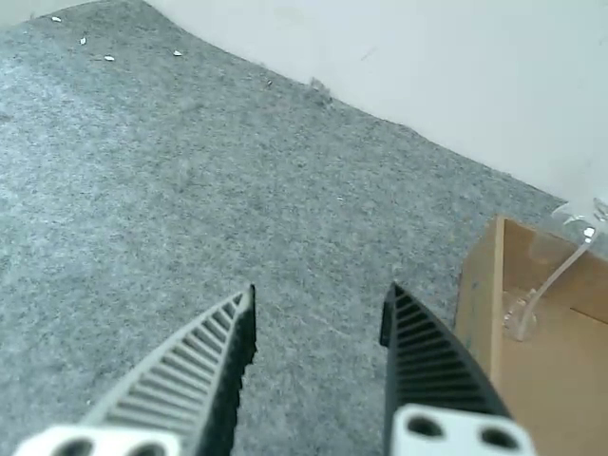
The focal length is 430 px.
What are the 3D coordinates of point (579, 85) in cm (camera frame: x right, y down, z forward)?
(22.8, -11.9, 35.2)

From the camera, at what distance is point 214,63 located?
447mm

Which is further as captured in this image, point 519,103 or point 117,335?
point 519,103

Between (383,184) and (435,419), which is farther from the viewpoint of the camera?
(383,184)

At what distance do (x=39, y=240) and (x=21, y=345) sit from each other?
0.07m

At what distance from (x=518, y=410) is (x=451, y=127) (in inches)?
10.55

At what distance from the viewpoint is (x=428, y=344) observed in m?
0.10

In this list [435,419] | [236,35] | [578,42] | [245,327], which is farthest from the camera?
[236,35]

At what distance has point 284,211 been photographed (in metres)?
0.32

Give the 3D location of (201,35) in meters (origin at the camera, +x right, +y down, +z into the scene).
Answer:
(-0.111, -0.215, 0.477)

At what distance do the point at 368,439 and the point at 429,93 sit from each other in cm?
31.5

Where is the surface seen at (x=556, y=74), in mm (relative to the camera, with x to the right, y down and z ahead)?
(210, -128, 355)

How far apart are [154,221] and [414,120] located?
275 millimetres

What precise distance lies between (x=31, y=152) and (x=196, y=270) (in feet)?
0.51

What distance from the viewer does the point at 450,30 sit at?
1.213ft

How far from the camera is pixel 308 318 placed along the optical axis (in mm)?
259

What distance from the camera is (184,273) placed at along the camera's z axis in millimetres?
264

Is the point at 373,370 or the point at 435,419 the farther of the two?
the point at 373,370

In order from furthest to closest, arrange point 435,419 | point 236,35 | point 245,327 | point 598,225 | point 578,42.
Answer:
point 236,35
point 578,42
point 598,225
point 245,327
point 435,419

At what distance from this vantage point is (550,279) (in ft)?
0.86

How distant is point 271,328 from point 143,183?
14.5 centimetres

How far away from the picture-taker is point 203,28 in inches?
18.56

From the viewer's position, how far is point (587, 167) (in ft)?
1.27
